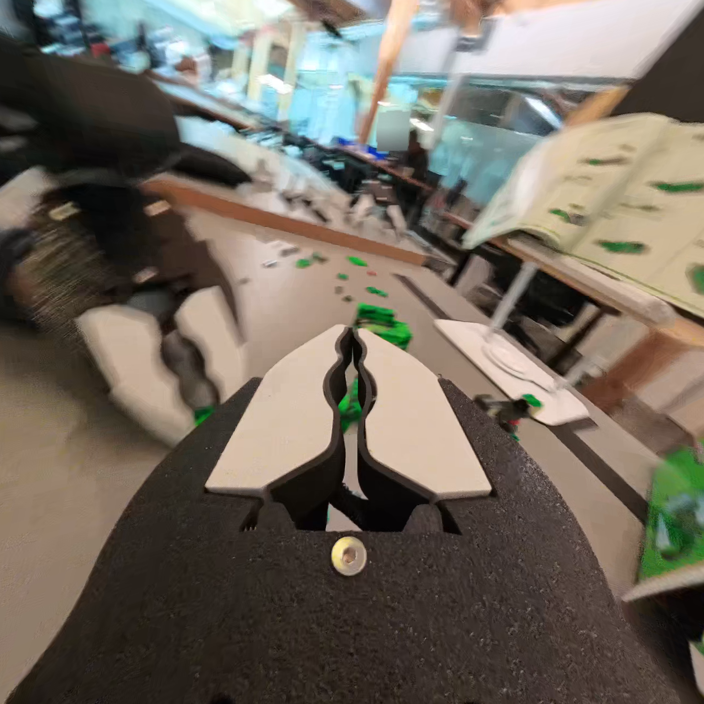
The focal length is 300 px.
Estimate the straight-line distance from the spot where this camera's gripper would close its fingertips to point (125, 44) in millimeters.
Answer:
5196

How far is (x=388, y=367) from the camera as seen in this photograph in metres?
0.100

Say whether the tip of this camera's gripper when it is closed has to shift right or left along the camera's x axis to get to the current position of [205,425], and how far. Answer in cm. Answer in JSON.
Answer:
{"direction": "left", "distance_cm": 3.9}

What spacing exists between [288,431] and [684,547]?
324 millimetres

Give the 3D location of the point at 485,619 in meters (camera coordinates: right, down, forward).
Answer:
(0.019, 0.039, 0.043)

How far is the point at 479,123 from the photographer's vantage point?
14.921 feet

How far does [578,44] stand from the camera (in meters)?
3.363

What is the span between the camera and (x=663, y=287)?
0.311 meters

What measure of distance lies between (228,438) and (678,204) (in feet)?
1.608

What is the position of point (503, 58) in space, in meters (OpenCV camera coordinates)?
(2.121, -4.102, 4.123)

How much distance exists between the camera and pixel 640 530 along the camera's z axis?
27.9 centimetres

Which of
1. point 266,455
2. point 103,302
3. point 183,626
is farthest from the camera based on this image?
point 103,302

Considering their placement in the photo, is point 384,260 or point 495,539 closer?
point 495,539

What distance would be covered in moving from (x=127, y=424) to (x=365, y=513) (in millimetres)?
154

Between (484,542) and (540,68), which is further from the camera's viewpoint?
(540,68)

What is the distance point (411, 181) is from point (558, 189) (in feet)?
10.163

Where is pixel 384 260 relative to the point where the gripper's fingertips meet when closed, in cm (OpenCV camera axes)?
(7.6, -20.7, 55.7)

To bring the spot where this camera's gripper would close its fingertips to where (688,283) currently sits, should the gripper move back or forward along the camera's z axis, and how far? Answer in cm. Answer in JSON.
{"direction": "forward", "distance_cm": 15.6}

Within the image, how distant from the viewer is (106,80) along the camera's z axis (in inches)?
3.65

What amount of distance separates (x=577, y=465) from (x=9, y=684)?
1.409 feet

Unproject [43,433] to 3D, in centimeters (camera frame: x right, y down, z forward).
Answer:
(-16.5, 4.3, 15.8)

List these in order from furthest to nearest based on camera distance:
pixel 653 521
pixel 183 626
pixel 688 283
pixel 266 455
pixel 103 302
pixel 688 283 → pixel 653 521 → pixel 103 302 → pixel 266 455 → pixel 183 626

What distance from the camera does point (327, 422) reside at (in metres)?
0.079

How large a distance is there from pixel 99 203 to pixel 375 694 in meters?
0.216

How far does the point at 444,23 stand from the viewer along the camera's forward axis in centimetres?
487.9

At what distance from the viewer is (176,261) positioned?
17.3cm

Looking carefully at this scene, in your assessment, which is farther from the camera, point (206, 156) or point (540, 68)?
point (540, 68)
